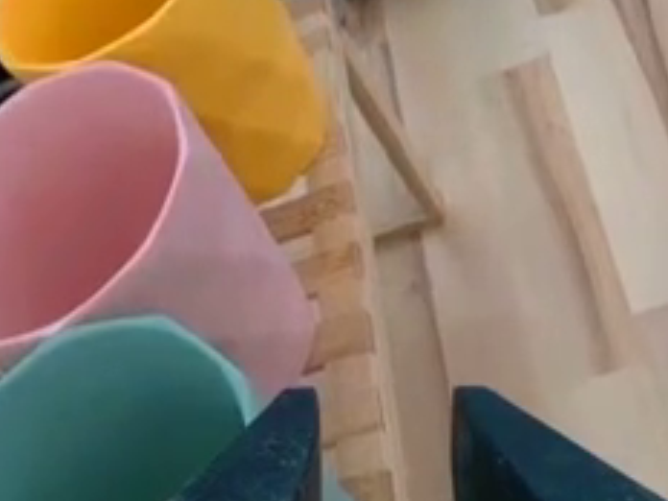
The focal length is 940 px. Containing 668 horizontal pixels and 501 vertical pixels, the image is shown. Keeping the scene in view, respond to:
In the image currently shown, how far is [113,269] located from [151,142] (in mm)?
47

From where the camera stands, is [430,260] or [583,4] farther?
[583,4]

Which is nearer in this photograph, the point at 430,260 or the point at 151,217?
the point at 151,217

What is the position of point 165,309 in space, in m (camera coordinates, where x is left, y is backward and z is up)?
(0.042, -0.229, -0.015)

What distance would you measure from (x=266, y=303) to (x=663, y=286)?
250mm

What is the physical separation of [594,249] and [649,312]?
45mm

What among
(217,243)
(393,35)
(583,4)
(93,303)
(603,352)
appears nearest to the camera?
(93,303)

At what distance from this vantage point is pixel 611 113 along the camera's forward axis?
50.6 centimetres

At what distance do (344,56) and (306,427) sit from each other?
30.7cm

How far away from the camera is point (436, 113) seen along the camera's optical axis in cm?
55.4

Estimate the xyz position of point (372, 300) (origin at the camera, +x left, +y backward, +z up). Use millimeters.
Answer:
(-13, -306, -17)

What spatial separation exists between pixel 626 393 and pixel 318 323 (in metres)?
0.19

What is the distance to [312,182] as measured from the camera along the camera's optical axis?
1.113 feet

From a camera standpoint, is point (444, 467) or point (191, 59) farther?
point (444, 467)

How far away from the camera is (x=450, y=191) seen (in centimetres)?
52.3

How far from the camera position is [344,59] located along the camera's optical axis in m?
0.38

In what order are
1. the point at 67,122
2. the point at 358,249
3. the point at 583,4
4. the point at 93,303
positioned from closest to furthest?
the point at 93,303 < the point at 67,122 < the point at 358,249 < the point at 583,4

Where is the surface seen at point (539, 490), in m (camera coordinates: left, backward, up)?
(-0.017, -0.078, -0.020)

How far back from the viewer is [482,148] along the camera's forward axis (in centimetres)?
52.8

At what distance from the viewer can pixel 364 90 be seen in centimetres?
42.3

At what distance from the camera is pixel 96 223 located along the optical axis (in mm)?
285

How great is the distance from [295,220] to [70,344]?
0.439ft

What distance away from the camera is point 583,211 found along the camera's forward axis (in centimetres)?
48.3
